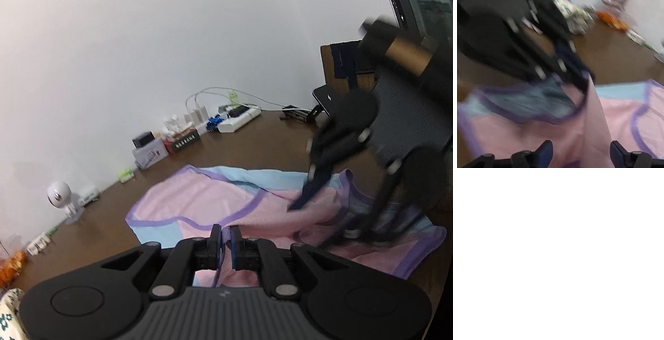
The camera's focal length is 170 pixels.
Prompt: Give the depth of the surface at 585,17 relative to the camera.
Response: Approximately 21.8 in.

Prompt: i need the depth for the surface at 578,81
Response: Approximately 8.1 in.

Prompt: distance from camera to the surface at 500,66?
Response: Approximately 6.0 in.

Prompt: what depth is the surface at 594,120 at
Response: Approximately 7.5 in.

Prompt: What's the camera's distance to the surface at 496,85?
Response: Approximately 10.8 in.

